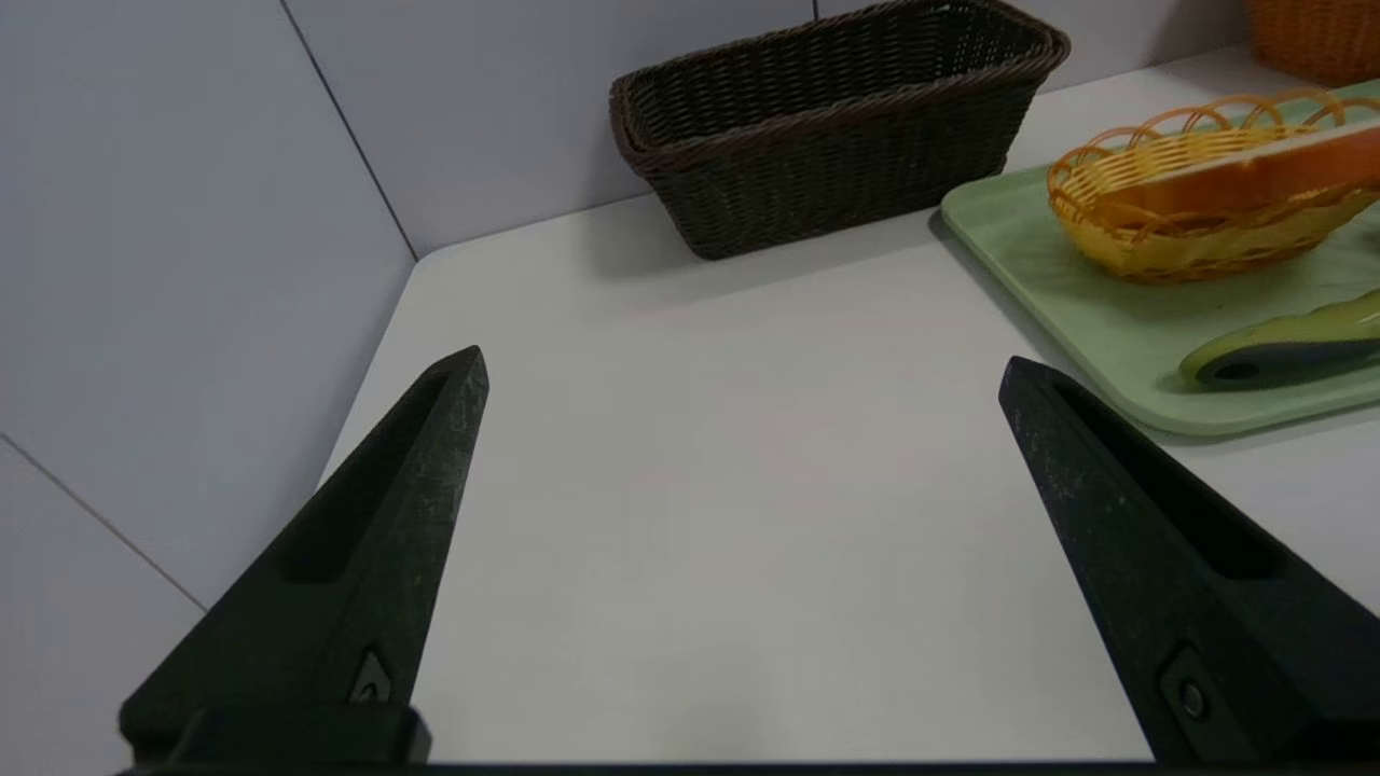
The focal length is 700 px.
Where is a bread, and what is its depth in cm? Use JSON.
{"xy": [1267, 174], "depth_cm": 29.1}
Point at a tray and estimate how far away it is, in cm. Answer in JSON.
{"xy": [1128, 327], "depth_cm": 35.9}
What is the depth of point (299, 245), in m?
0.476
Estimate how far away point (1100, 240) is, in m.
0.367
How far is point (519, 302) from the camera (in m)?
0.535
